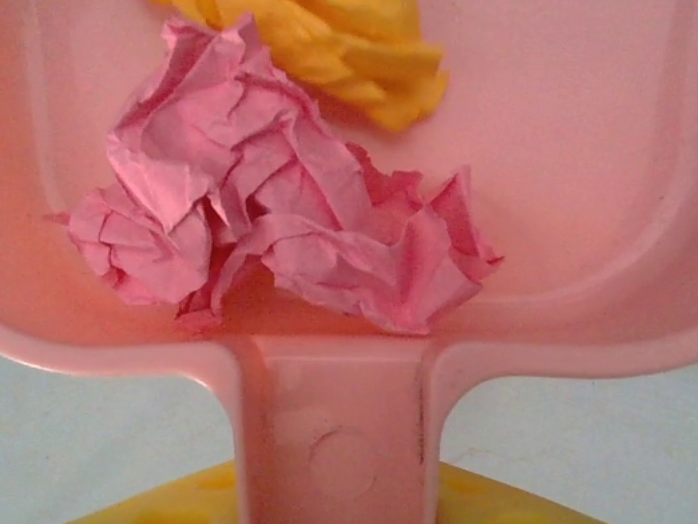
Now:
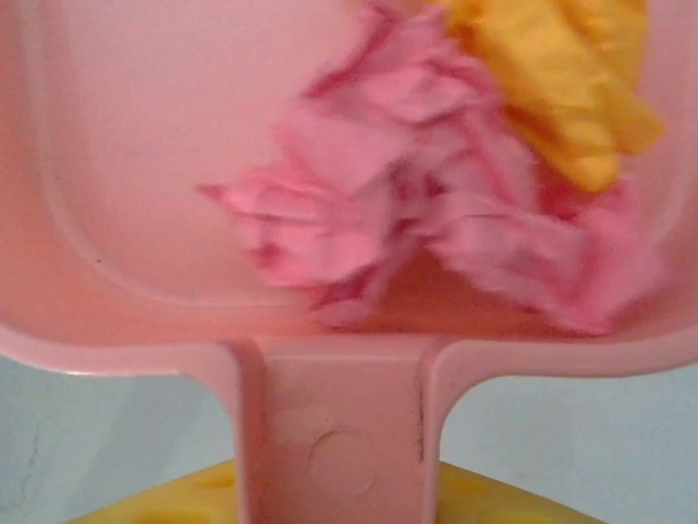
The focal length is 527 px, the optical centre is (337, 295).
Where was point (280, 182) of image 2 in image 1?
moved
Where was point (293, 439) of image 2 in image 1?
moved
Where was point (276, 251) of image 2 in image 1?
moved
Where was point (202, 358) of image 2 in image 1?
moved
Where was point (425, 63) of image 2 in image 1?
moved
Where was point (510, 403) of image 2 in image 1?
hidden
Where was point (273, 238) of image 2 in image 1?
moved
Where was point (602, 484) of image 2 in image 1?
[575, 478]
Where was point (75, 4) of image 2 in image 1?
out of view
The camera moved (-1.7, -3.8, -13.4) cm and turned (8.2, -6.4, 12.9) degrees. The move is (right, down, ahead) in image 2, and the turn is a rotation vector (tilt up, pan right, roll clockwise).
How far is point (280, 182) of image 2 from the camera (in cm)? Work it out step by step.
In image 1: it moved, so can't triangulate
Depth by eye ≈ 7.8 cm
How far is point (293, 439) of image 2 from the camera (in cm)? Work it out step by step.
In image 1: it moved, so can't triangulate
Depth by eye ≈ 6.9 cm
